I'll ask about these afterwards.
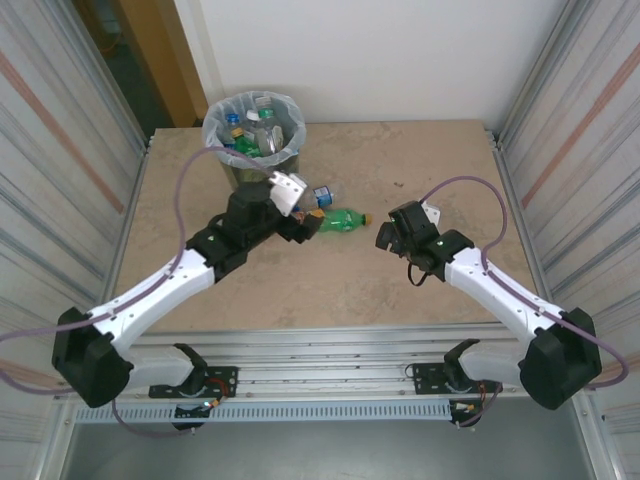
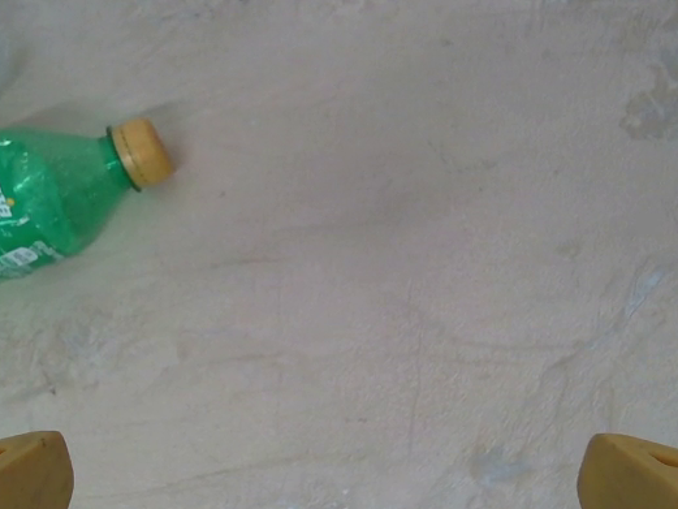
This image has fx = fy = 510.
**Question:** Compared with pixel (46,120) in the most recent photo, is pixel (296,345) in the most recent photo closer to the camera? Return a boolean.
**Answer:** true

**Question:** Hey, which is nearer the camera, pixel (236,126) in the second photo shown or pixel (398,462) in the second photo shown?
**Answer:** I'd say pixel (398,462) in the second photo shown.

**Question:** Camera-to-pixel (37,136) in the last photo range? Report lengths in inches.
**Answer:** 8.8 inches from the camera.

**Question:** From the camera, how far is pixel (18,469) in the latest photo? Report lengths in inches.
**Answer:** Roughly 3.0 inches from the viewpoint.

